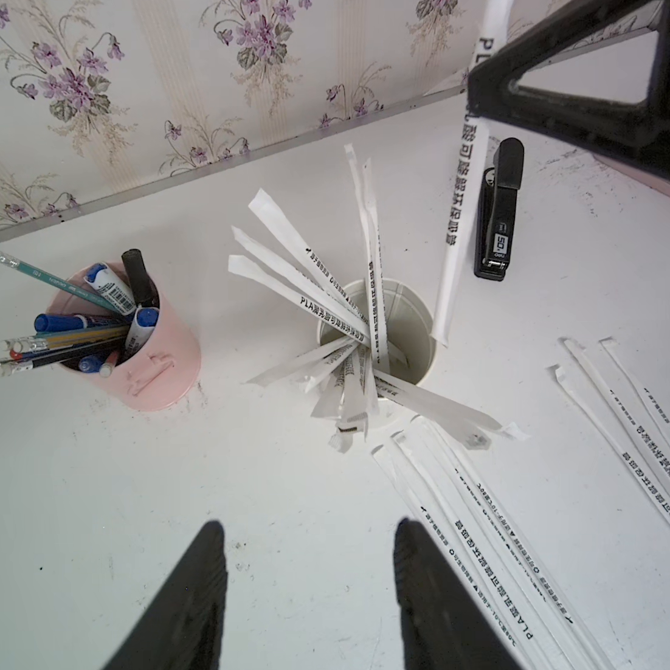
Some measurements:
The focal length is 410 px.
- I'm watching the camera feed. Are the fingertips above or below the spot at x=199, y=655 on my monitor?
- above
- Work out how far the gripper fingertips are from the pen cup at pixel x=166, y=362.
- approximately 279 mm
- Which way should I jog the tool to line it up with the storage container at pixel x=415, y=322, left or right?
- right
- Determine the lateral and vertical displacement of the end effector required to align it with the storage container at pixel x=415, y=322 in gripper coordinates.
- 82 mm to the right / 77 mm down
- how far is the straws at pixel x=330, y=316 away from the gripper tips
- approximately 221 mm
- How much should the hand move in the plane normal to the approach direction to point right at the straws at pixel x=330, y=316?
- 9 mm to the right / 57 mm down
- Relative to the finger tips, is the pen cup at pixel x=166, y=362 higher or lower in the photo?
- higher
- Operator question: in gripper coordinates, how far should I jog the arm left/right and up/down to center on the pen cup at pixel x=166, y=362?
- 127 mm to the left / 103 mm down
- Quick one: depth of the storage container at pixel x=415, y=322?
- approximately 345 mm
